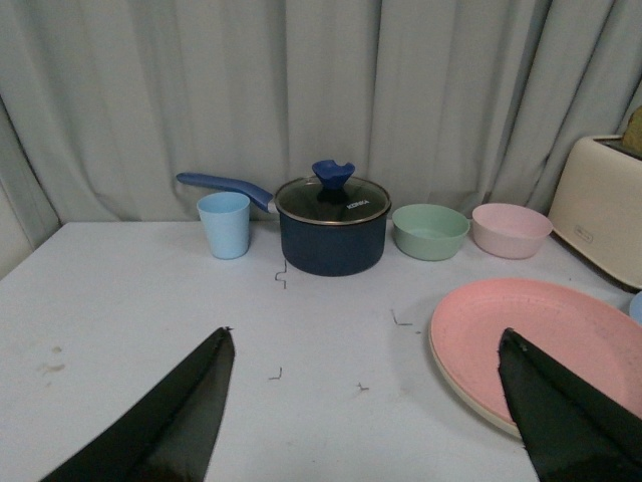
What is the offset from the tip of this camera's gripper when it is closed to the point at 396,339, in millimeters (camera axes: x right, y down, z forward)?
(79, 86, 362)

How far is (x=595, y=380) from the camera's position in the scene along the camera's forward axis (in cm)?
40.0

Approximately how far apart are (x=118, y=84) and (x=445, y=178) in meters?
0.520

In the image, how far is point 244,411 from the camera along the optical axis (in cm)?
38.2

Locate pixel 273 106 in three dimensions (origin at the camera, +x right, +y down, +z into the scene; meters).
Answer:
(-0.070, -0.207, 0.593)

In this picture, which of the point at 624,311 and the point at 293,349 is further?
the point at 624,311

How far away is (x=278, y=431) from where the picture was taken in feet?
1.192

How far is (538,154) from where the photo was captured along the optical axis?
0.646 m

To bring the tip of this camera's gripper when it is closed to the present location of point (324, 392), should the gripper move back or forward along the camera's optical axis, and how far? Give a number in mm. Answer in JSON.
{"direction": "forward", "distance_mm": 299}

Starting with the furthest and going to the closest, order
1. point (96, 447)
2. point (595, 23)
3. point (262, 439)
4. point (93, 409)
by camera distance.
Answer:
point (595, 23) → point (93, 409) → point (262, 439) → point (96, 447)

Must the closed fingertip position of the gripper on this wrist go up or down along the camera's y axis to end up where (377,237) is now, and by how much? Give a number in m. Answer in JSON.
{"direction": "up", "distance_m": 0.035}

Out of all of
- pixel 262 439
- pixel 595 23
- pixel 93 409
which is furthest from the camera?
pixel 595 23

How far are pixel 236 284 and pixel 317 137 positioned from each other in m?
0.256

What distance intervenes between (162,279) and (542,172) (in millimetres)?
633

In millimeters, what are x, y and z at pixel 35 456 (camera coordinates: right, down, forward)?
(-247, 182, 345)

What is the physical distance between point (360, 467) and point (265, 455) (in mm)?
82

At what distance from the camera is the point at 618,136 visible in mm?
619

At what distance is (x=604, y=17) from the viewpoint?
53.6 cm

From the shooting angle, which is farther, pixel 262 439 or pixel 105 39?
pixel 105 39

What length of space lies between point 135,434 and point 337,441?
325mm

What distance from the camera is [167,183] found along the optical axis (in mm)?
658

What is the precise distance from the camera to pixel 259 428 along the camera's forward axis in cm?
36.6

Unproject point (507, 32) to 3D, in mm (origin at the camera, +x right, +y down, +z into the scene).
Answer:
(254, -291, 540)

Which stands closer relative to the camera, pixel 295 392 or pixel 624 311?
pixel 295 392

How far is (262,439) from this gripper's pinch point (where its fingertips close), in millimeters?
302

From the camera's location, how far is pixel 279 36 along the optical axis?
541 mm

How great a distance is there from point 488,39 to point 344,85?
0.207 meters
